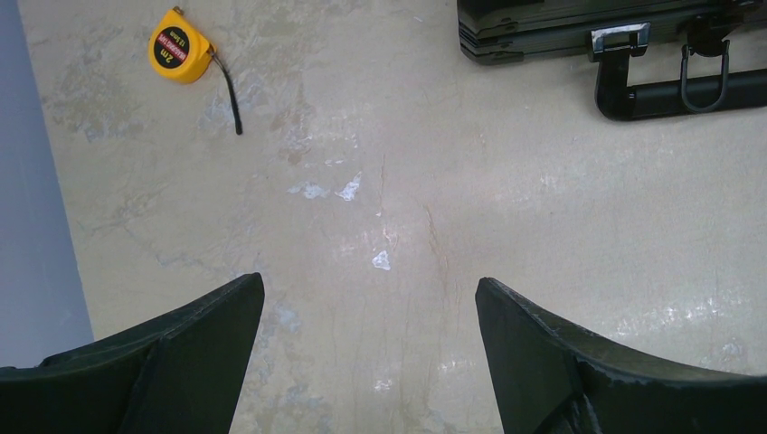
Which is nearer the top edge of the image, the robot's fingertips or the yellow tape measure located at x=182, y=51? The yellow tape measure located at x=182, y=51.
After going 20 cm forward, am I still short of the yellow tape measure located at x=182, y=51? Yes.
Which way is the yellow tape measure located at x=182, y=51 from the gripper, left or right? left
